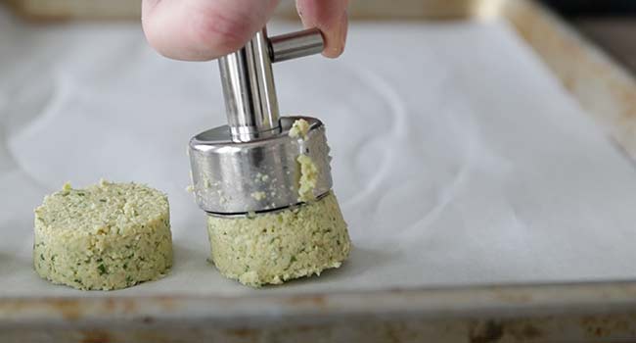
[request] Estimate how far from the lens the stainless steel handle seen at x=260, y=80 is. Round it.
[reply] 53 centimetres
[request] Which one's nearer, point x=242, y=60 or point x=494, y=220?
[reply] point x=242, y=60
[request] What distance is the metal food press from the camera at? Round it.
[reply] 53 centimetres
[request] Looking at this photo, what's the depth of point x=536, y=219? Round it.
[reply] 63 centimetres
[request] If I'm looking through this camera, how far away is point x=279, y=186? Round it.
[reply] 52 centimetres
